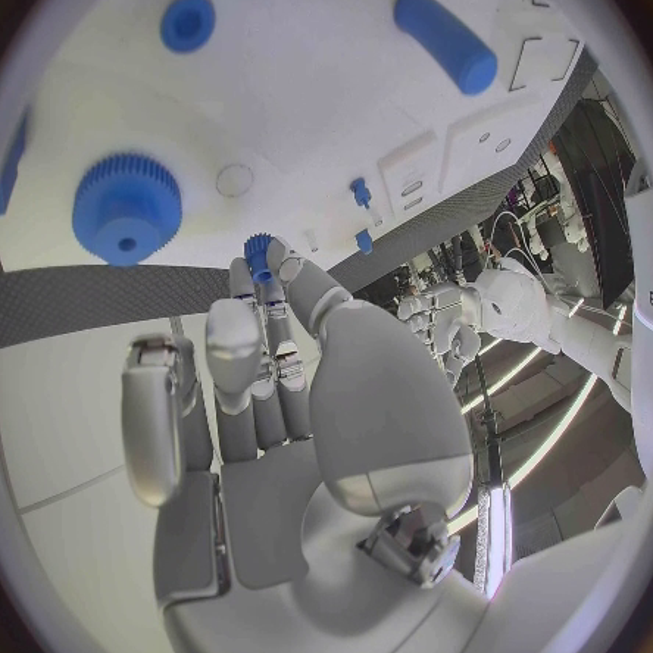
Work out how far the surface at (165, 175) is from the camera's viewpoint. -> Roughly 6.4 centimeters from the viewpoint.
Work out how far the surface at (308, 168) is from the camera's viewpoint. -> Roughly 11.7 centimeters from the viewpoint.
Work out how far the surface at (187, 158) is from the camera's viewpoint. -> Roughly 6.8 centimeters from the viewpoint.
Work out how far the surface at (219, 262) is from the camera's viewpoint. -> Roughly 17.2 centimeters from the viewpoint.
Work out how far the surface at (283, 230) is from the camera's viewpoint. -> Roughly 17.4 centimeters from the viewpoint.
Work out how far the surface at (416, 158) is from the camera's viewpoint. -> Roughly 13.2 centimeters from the viewpoint.
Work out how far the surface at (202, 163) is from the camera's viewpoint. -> About 7.6 centimeters.
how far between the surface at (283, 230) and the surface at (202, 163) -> Roughly 10.0 centimeters in a straight line.
